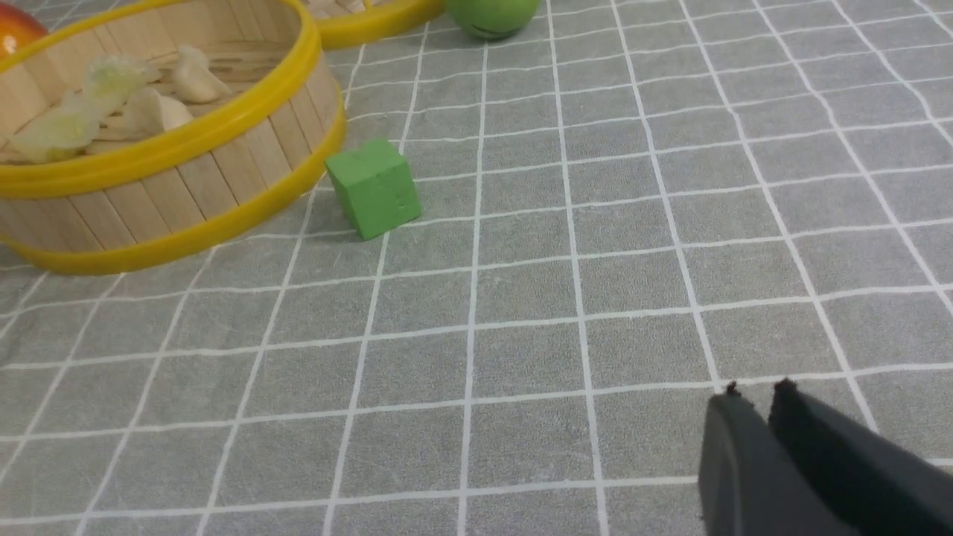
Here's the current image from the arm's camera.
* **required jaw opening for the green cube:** 39 millimeters.
